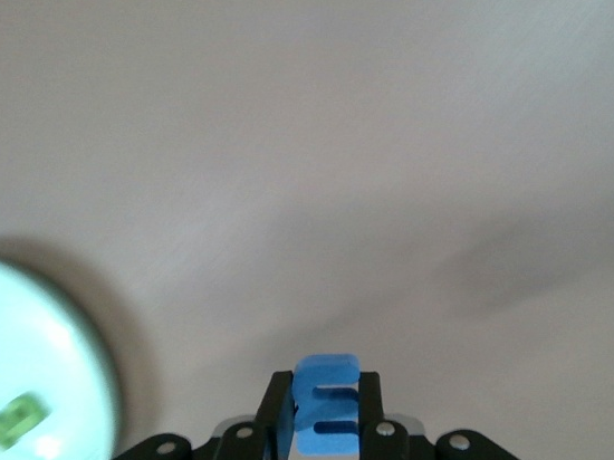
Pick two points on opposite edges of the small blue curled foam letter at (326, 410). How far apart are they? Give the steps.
True span ~ 3.5 cm
Opposite edges: (326, 354), (326, 454)
Apparent span = 454 - 354 = 100 px
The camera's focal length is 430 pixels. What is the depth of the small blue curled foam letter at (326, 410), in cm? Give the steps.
Distance from the camera = focal length * true span / apparent span = 430 * 3.5 / 100 = 15.1 cm
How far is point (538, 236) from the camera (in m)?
0.225
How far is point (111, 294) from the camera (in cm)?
28.9
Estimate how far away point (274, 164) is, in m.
0.247
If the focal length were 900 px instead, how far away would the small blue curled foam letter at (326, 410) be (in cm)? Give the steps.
Distance from the camera = focal length * true span / apparent span = 900 * 3.5 / 100 = 31.5 cm
